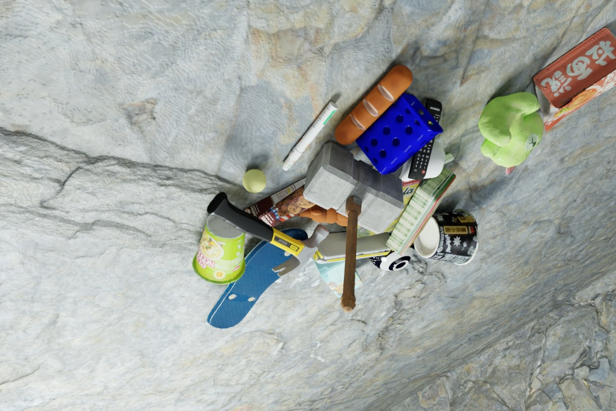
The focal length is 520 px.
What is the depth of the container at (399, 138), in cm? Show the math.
Opposite edges: (367, 158), (426, 108)
Actual span ≈ 13.1 cm
Span in pixels = √((426 - 367)² + (158 - 108)²) = 77 px
Depth = focal length · actual span / span in pixels = 520 · 13.1 / 77 = 88.5 cm
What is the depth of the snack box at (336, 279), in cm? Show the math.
Opposite edges: (321, 263), (340, 297)
Actual span ≈ 9.6 cm
Span in pixels = √((340 - 321)² + (297 - 263)²) = 39 px
Depth = focal length · actual span / span in pixels = 520 · 9.6 / 39 = 128.0 cm
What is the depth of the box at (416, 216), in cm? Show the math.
Opposite edges: (445, 168), (393, 251)
Actual span ≈ 21.4 cm
Span in pixels = √((445 - 393)² + (251 - 168)²) = 98 px
Depth = focal length · actual span / span in pixels = 520 · 21.4 / 98 = 113.6 cm
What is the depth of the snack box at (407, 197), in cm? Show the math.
Opposite edges: (420, 180), (367, 236)
Actual span ≈ 16.3 cm
Span in pixels = √((420 - 367)² + (236 - 180)²) = 77 px
Depth = focal length · actual span / span in pixels = 520 · 16.3 / 77 = 110.1 cm
